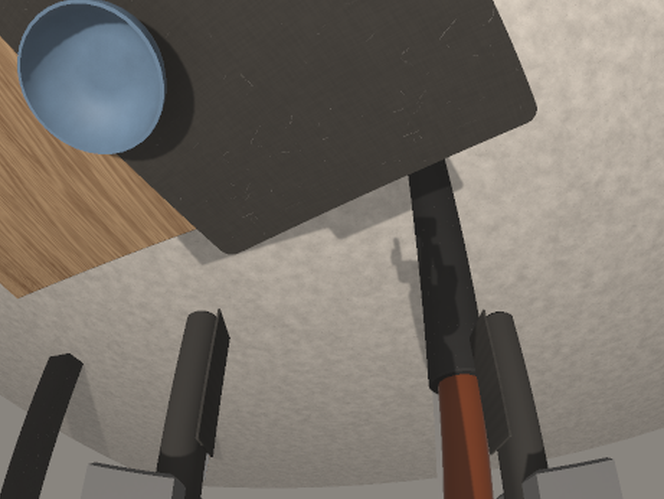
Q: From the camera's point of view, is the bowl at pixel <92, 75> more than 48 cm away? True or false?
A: false
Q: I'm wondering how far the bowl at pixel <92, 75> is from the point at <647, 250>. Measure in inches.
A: 79.0 in
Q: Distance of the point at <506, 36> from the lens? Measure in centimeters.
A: 27.2 cm
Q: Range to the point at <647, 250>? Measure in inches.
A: 61.4 in
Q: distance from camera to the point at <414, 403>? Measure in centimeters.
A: 263.1 cm
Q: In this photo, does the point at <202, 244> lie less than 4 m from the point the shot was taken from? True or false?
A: true
